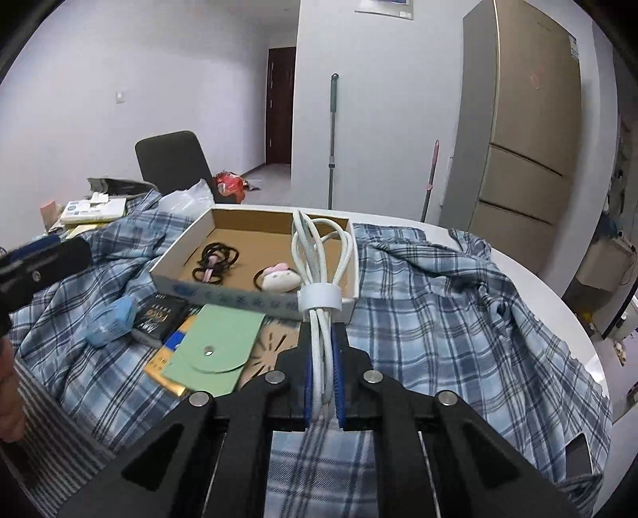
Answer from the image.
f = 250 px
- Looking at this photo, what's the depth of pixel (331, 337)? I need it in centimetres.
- 10.7 centimetres
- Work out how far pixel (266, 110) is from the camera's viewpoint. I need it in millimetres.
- 3436 millimetres
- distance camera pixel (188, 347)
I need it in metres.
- 0.185 metres
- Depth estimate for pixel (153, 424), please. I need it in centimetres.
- 13.9 centimetres
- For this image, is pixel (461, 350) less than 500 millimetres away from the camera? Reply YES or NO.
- YES
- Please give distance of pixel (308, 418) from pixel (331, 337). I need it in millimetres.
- 46 millimetres
